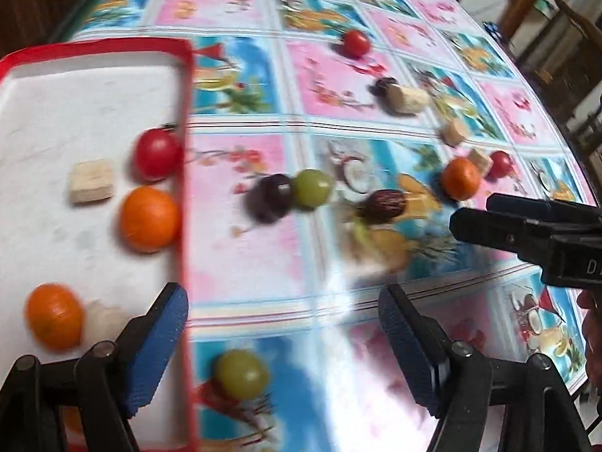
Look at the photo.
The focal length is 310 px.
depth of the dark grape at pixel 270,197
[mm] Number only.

180

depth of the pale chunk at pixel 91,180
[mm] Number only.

154

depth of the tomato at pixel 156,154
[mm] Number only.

172

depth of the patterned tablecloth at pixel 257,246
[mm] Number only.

186

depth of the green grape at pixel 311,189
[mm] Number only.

190

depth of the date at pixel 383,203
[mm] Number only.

198

